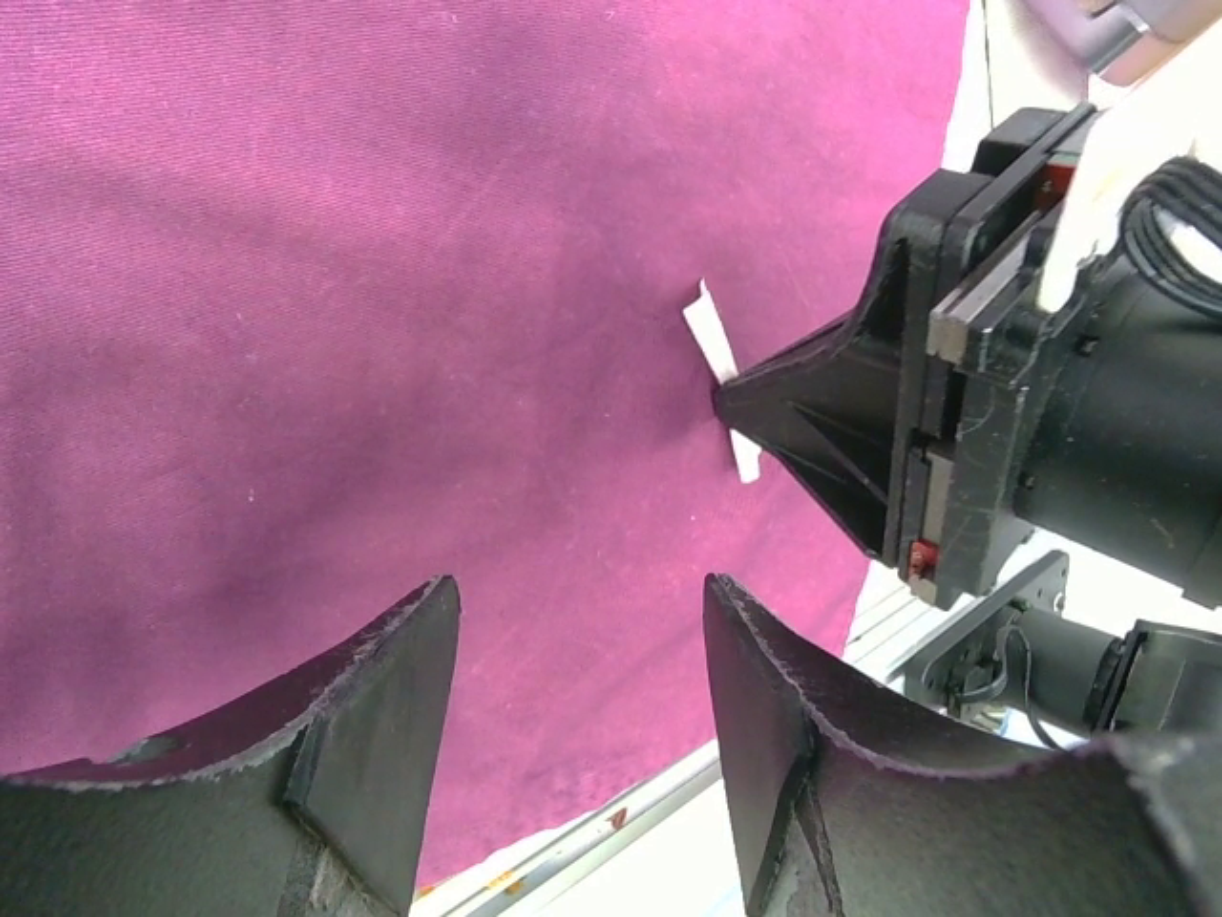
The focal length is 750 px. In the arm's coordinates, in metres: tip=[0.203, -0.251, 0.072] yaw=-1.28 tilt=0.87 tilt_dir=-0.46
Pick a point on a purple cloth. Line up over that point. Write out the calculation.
Purple cloth: pixel (354, 266)
Going straight down, the gripper lands at: (445, 515)
Error right in the picture: about -0.019 m
Error up in the picture: about 0.062 m
Picture right, in the arm's axes = (cos(yaw), sin(yaw)) = (cos(-1.28), sin(-1.28)) = (0.287, -0.958)
Picture up, in the arm's axes = (-sin(yaw), cos(yaw)) = (0.958, 0.287)
Move = error right * picture right + error up * picture up = -0.019 * (0.287, -0.958) + 0.062 * (0.958, 0.287) = (0.054, 0.036) m
Goal = tip + move = (0.203, -0.251) + (0.054, 0.036) = (0.257, -0.215) m
Distance to move = sqrt(0.054^2 + 0.036^2) = 0.065 m
Lined up already (within 0.02 m)? 0.065 >= 0.02, so no
